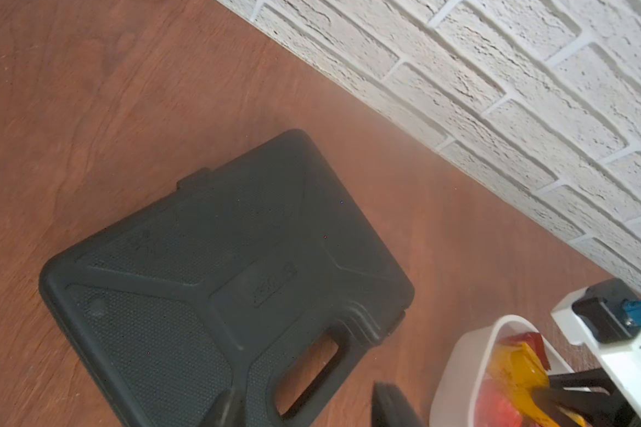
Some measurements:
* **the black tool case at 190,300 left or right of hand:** left
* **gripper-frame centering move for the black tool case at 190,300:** left: 0.080 metres, down: 0.082 metres
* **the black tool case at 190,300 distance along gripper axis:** 0.125 metres
